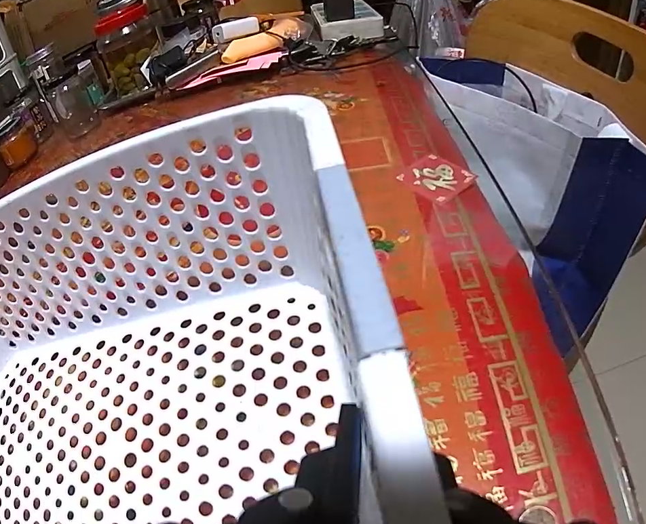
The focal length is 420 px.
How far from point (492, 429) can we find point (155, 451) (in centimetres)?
16.9

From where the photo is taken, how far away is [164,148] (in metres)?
0.178

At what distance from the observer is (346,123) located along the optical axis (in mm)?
412

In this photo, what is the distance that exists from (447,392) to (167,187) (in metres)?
0.172

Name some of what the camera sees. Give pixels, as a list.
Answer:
- wooden chair (600, 68)

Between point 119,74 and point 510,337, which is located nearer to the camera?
point 510,337

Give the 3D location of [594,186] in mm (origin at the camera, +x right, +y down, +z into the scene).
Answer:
(272, -85, 355)

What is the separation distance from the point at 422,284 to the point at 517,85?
1.382 ft

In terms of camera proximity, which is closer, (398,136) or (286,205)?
(286,205)

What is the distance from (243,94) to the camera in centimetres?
52.2

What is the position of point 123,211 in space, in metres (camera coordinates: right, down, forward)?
(-0.103, -0.028, 0.196)

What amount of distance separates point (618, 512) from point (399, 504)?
6.26 inches

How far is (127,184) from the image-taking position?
186mm

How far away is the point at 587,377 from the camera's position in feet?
0.607

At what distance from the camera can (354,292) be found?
9.6cm

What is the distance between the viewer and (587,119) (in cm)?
41.5

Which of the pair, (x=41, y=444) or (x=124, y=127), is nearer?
(x=41, y=444)

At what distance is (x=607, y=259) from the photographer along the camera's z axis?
380mm
